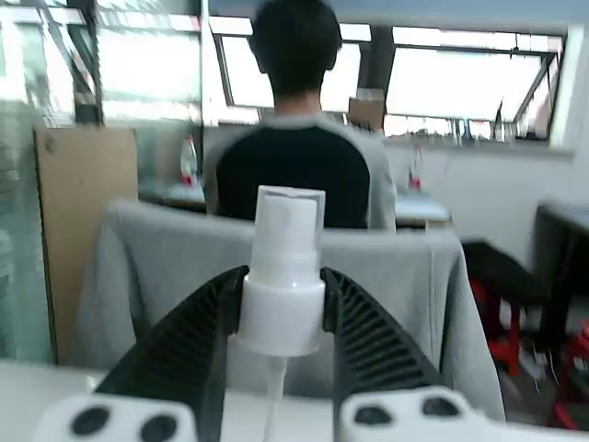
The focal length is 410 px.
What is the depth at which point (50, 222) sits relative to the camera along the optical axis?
0.92 metres

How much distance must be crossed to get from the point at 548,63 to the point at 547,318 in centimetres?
97.4

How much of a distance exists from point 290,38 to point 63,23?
58.8 cm

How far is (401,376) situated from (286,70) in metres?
0.74

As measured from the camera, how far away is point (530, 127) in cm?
164.2

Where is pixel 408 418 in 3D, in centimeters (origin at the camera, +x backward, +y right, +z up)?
(-7.3, 1.9, -3.5)

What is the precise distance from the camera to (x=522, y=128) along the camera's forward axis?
1.65 meters

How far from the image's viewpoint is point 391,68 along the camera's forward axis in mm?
1654

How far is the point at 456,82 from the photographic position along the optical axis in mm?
1640

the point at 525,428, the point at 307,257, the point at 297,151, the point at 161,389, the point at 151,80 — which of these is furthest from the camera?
the point at 151,80

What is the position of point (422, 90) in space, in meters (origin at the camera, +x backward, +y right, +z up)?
(-1.661, 0.480, 0.521)

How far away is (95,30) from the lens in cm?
106.0

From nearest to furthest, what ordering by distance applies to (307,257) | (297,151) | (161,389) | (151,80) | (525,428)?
(161,389), (307,257), (525,428), (297,151), (151,80)

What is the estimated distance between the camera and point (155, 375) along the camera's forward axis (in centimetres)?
8.5

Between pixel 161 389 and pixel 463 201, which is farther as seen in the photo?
pixel 463 201

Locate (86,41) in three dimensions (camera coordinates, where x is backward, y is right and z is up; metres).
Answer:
(-1.035, -0.536, 0.446)

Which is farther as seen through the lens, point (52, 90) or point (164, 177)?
point (164, 177)

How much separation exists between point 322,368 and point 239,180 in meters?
0.42

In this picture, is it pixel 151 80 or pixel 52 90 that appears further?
pixel 151 80

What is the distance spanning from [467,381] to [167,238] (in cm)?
38.2

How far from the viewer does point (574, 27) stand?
1.54m

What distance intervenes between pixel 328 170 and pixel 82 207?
2.119 feet

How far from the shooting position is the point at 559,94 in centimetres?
158.3
